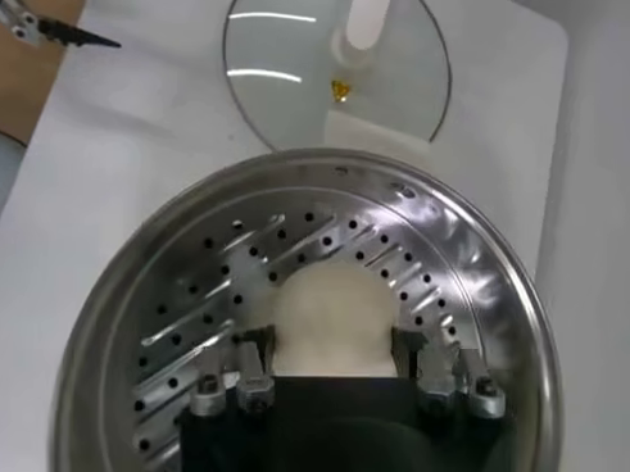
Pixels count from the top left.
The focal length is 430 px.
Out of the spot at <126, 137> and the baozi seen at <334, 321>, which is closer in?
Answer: Going with the baozi seen at <334, 321>.
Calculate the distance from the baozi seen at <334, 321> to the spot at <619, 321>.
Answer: Looks like 37.4 cm.
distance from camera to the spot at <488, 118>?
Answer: Its depth is about 56.4 cm.
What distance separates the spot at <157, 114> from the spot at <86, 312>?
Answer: Around 29.3 cm.
